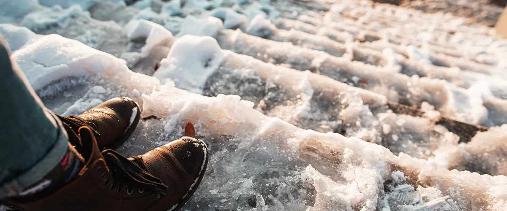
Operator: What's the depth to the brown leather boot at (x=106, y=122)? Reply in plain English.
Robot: 55.4 cm from the camera.
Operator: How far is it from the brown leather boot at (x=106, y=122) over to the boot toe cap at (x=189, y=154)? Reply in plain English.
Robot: roughly 15.9 cm
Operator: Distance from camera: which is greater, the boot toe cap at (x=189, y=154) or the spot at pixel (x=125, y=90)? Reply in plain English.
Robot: The more distant is the spot at pixel (x=125, y=90).
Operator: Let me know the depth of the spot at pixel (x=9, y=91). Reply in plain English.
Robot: It's about 32.5 cm away.
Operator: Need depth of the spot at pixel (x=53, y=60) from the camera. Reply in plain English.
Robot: It's about 70.8 cm away.
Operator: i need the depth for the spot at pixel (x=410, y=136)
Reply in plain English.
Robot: Around 73.4 cm.
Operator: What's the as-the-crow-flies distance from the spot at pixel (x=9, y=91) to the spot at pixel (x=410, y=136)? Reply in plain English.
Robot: Somewhere around 73.0 cm.
